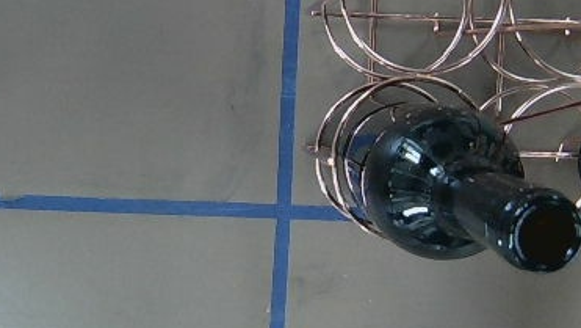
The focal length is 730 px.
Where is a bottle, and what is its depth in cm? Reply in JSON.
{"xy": [437, 181], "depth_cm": 30.6}
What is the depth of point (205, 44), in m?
0.48
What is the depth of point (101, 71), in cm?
47.7
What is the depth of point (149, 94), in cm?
48.0
